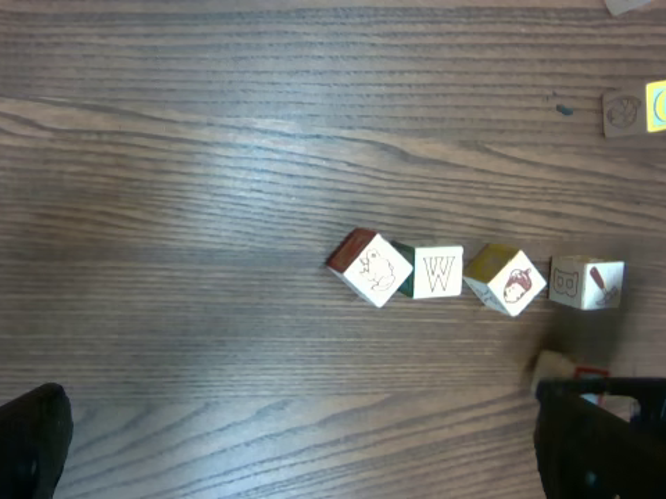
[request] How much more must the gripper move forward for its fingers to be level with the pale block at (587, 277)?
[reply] Approx. 17.3 cm.
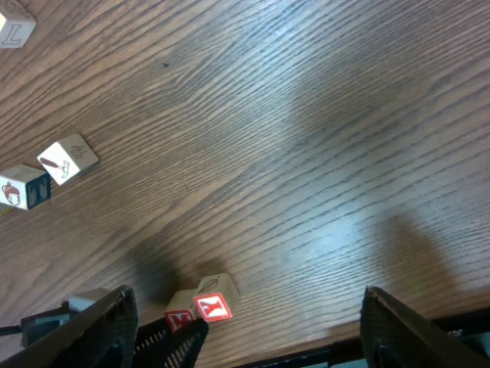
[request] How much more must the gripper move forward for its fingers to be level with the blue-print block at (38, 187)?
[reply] Approx. 20.9 cm.
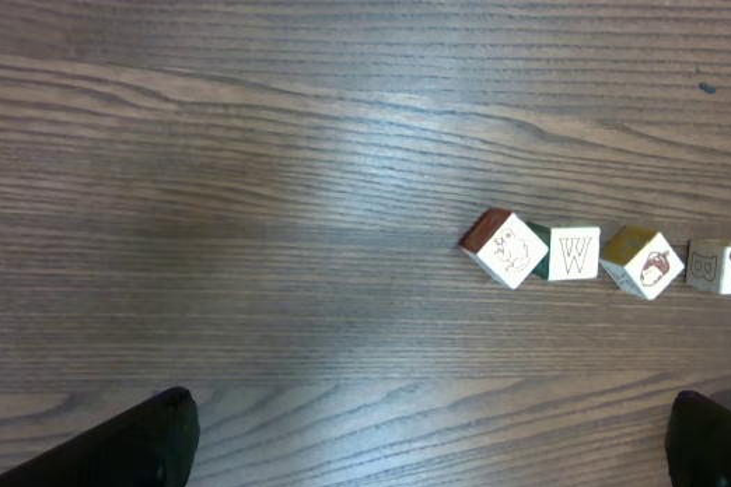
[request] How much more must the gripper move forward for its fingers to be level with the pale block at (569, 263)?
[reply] Approx. 15.2 cm.
